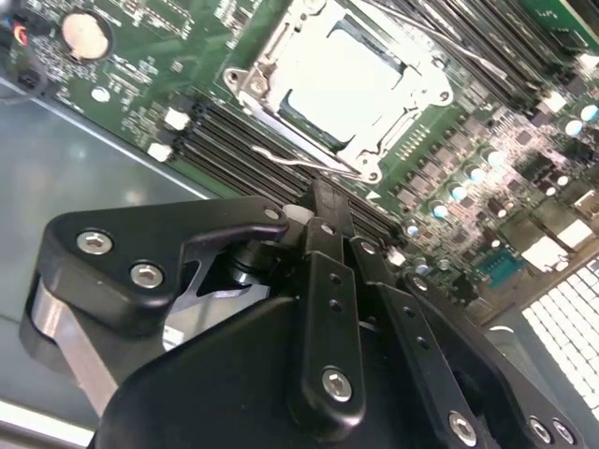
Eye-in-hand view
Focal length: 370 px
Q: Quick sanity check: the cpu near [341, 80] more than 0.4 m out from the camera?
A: no
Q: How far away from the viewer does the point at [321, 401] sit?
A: 0.059 m
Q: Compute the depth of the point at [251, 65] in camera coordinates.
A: 0.187 m
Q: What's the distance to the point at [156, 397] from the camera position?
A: 0.055 m
